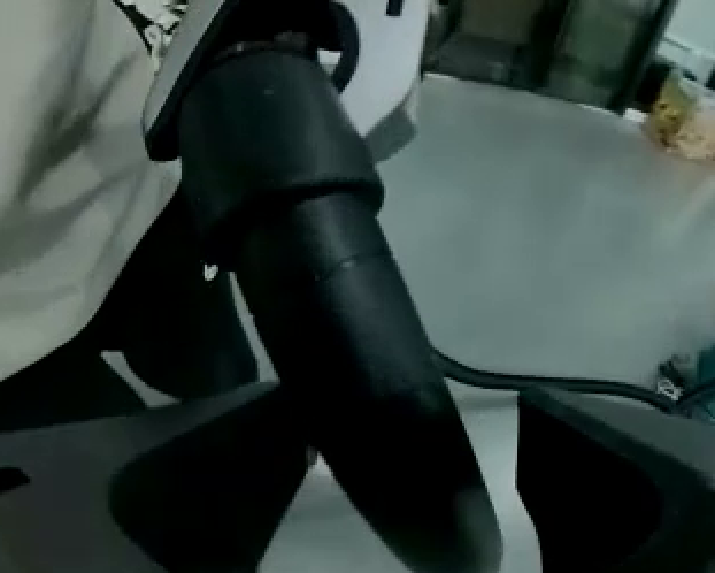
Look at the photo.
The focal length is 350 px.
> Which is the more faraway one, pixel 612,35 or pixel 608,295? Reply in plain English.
Pixel 612,35 sits farther back.
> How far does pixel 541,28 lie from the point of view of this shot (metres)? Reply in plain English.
The depth is 1.75 metres.
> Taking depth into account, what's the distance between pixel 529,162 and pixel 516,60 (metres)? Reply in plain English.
Best guess: 1.05 metres.
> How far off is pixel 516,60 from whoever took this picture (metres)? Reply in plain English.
Around 1.98 metres.
